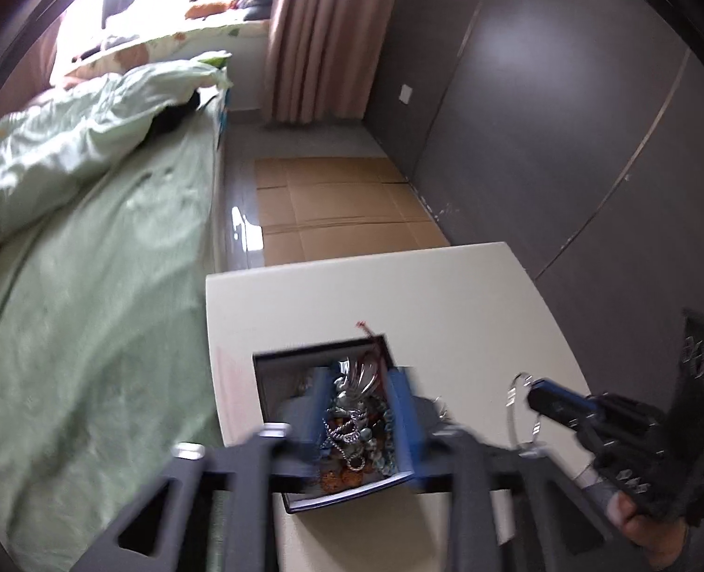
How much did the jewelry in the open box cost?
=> The cost of the jewelry cannot be determined from the photo.
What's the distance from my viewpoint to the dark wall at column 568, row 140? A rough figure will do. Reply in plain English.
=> Its depth is about 51 cm.
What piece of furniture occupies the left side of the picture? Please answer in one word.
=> Bed
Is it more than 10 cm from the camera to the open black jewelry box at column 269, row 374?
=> yep
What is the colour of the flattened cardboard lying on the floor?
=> The flattened cardboard is brown.
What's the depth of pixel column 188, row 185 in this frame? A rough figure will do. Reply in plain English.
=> About 39 cm.
